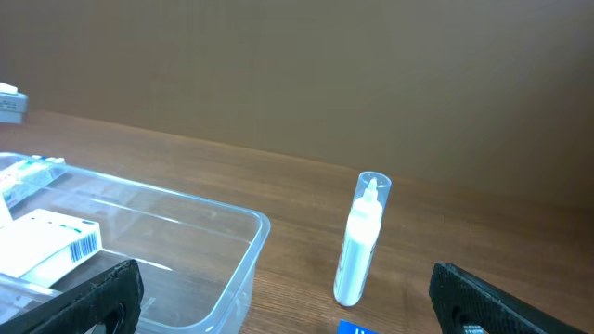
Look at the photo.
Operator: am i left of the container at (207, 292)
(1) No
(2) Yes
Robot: 1
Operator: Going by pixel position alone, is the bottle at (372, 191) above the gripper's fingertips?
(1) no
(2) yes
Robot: 2
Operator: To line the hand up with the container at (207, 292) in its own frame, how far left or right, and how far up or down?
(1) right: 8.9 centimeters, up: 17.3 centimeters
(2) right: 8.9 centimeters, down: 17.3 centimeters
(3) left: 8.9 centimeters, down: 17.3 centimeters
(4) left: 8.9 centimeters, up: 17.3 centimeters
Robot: 3
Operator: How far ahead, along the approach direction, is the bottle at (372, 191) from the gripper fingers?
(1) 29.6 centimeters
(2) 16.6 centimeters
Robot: 2
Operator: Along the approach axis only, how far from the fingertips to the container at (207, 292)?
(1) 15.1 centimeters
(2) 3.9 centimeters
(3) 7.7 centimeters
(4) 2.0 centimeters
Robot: 1
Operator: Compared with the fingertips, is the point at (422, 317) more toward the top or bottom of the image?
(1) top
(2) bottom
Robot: 2
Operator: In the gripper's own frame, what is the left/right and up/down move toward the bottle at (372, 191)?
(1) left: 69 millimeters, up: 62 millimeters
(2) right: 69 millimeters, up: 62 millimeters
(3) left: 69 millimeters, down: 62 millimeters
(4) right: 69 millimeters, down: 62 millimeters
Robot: 4
